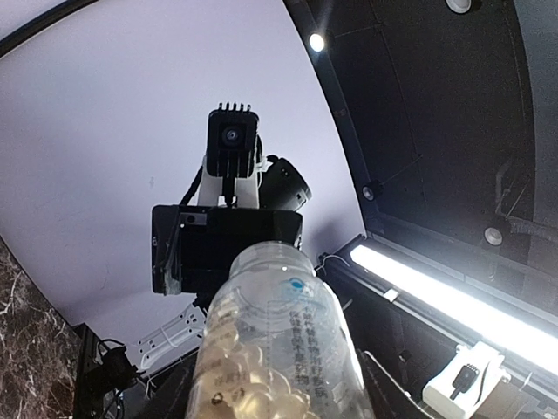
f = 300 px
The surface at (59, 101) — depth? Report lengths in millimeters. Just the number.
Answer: 550
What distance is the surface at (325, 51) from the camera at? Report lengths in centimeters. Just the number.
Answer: 240.2
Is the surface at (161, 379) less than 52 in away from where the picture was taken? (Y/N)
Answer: Y
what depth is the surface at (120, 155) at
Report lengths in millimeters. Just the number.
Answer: 651
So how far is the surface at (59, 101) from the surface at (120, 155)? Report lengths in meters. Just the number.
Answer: 0.210
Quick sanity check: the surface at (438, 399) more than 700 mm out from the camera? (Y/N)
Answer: N
